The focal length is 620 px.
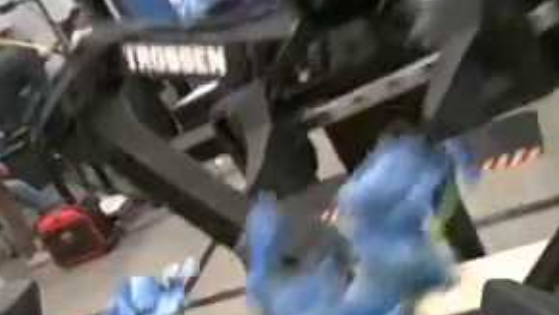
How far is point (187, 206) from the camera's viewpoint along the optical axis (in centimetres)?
53.1

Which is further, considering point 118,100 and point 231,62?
point 118,100

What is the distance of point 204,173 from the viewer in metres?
0.549

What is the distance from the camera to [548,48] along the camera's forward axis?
0.279 m

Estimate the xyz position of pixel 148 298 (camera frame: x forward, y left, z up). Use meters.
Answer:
(0.268, 0.058, -0.062)

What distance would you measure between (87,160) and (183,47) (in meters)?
0.156

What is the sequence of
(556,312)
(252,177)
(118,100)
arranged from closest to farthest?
(556,312)
(252,177)
(118,100)

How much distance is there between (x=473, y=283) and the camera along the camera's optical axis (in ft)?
1.994

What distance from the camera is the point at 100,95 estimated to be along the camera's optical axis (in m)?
0.542

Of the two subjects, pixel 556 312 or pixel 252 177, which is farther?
pixel 252 177

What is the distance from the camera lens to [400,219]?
9.06 inches

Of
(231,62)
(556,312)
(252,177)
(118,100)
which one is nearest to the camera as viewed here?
(556,312)

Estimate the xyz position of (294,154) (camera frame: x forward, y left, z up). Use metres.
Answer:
(0.327, -0.007, 0.001)

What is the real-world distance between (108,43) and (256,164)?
0.252 metres

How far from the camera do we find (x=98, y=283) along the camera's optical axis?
12.344 feet

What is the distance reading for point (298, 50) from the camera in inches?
13.52

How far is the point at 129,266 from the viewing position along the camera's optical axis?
3.753m

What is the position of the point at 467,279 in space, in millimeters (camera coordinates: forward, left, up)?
(620, -182, -120)

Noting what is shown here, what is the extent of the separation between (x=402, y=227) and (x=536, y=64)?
0.334 ft

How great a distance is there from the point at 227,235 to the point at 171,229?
352.9 cm

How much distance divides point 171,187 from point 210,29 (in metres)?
0.143

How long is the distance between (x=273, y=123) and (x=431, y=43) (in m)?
0.088

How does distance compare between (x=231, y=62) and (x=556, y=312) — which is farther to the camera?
(x=231, y=62)
